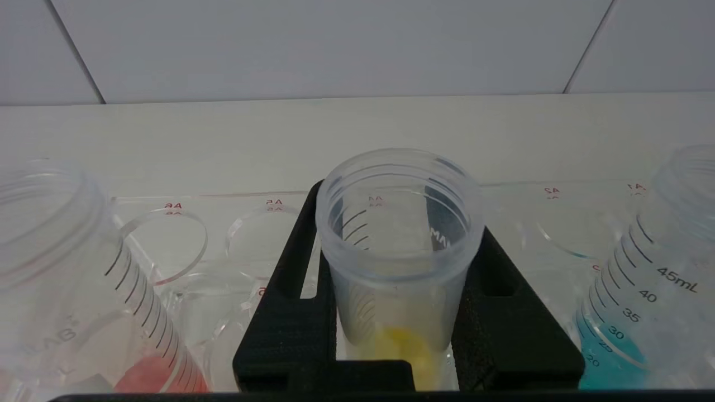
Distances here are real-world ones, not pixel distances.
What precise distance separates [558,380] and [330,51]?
10.76 inches

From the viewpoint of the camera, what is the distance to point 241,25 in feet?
0.88

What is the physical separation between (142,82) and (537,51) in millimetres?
326

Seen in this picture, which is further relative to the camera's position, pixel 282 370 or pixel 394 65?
pixel 394 65

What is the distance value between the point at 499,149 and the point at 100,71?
1.053 feet

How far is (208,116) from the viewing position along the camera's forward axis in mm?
298

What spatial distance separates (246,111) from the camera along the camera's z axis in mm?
302

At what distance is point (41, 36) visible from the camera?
0.861 feet

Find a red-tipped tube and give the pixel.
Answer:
(139, 335)

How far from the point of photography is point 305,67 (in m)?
0.30

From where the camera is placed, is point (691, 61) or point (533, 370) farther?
point (691, 61)

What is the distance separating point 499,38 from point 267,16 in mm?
182

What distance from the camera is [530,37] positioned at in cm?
28.7

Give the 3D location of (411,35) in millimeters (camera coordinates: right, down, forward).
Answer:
(45, -128, 281)

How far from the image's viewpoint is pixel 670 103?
318 mm

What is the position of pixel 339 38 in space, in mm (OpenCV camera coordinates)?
(-11, -124, 279)

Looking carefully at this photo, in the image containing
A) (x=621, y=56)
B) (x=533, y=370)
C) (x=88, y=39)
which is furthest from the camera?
(x=621, y=56)

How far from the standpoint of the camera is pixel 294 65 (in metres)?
0.29
